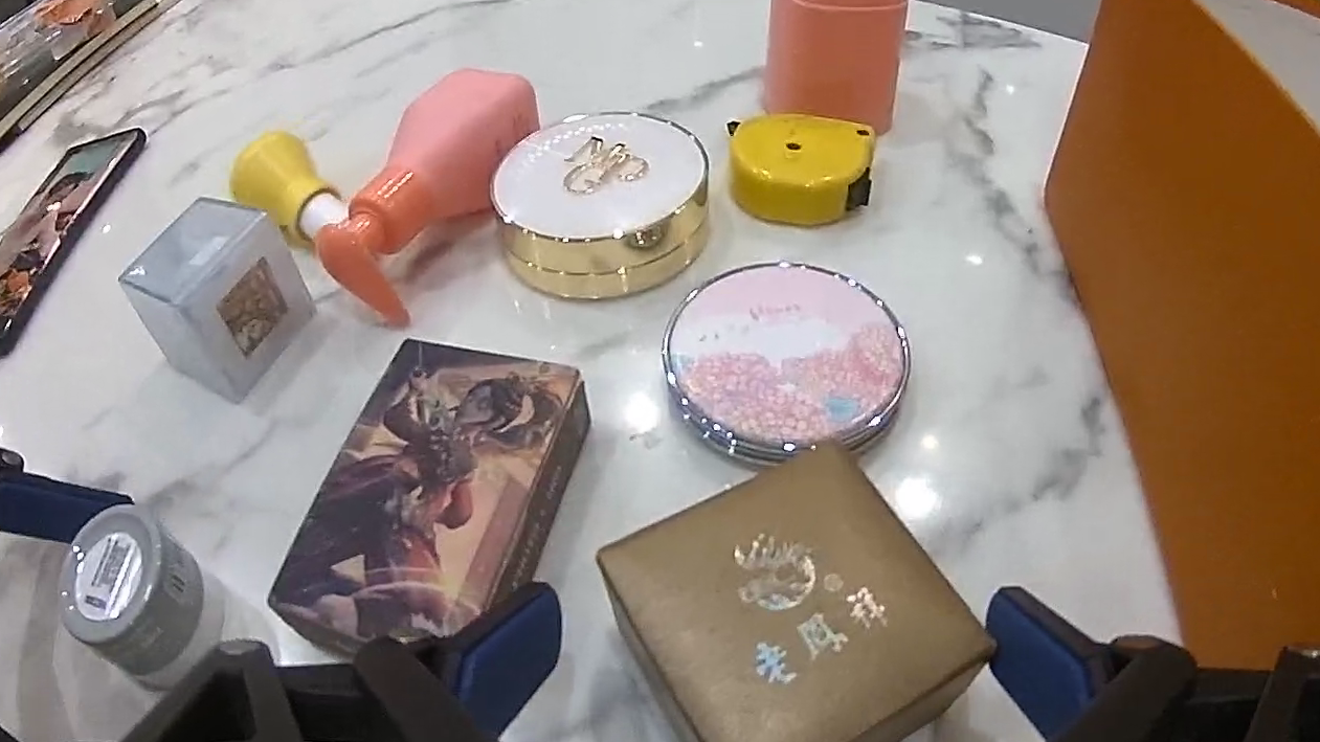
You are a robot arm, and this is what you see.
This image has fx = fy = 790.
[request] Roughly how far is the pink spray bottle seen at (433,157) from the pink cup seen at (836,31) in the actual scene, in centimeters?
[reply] Straight line: 15.5 cm.
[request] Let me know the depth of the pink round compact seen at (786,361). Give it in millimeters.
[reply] That's 218 mm.
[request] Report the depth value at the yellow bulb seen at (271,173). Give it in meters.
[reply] It's 0.243 m away.
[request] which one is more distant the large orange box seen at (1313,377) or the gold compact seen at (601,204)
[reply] The gold compact, by depth.
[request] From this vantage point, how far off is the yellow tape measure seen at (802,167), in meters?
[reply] The camera is 0.266 m from the yellow tape measure seen at (802,167).
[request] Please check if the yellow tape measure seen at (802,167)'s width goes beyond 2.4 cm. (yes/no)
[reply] Yes
